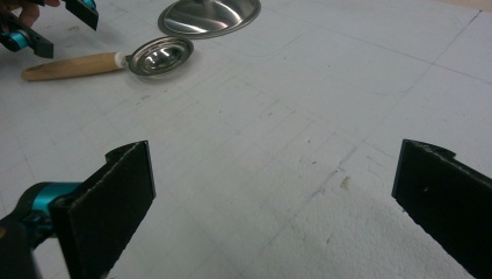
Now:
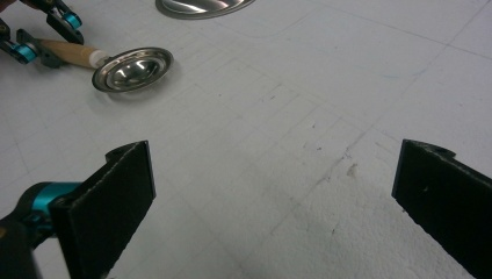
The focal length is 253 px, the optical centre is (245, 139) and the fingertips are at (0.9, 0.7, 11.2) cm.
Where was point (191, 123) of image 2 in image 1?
[193, 138]
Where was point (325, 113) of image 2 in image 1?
[319, 128]
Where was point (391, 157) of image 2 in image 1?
[382, 170]
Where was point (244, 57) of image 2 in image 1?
[243, 75]
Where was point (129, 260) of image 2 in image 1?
[135, 269]
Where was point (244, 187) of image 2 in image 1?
[244, 200]
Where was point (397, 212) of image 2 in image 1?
[388, 221]
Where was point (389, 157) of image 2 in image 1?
[379, 170]
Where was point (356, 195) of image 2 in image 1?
[349, 207]
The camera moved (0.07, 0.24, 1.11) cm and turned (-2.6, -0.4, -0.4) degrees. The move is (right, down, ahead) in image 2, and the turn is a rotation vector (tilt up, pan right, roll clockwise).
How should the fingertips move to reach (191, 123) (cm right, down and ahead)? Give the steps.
In image 1: (193, 138)
Lens distortion: small
With the camera's turn undone = (193, 138) rotated by (2.6, 0.4, 0.4) degrees = (195, 126)
Disparity in x = 195 - 191 = 4 px, too small to triangulate
Depth by eye: about 19.8 cm
Right of the camera = (x - centre x) * depth / focal length = (191 - 245) * 19.8 / 253 = -4.2 cm
Down from the camera = (y - centre y) * depth / focal length = (123 - 139) * 19.8 / 253 = -1.3 cm
Offset = (right, down, depth) - fingertips = (-4.2, -1.3, 19.8) - (0.9, 0.7, 11.2) = (-5.1, -2.0, 8.6) cm
If I closed now, would that point be between the fingertips? no
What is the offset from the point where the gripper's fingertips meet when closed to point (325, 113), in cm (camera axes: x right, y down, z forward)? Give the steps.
In image 1: (319, 128)
Lens distortion: small
With the camera's turn undone = (319, 128) rotated by (2.6, 0.4, 0.4) degrees = (321, 117)
Disparity in x = 321 - 325 = -4 px, too small to triangulate
Depth by eye: about 18.9 cm
Right of the camera = (x - centre x) * depth / focal length = (325 - 245) * 18.9 / 253 = 6.0 cm
Down from the camera = (y - centre y) * depth / focal length = (113 - 139) * 18.9 / 253 = -1.9 cm
Offset = (right, down, depth) - fingertips = (6.0, -1.9, 18.9) - (0.9, 0.7, 11.2) = (5.1, -2.6, 7.7) cm
If I closed now, would that point be between the fingertips? no
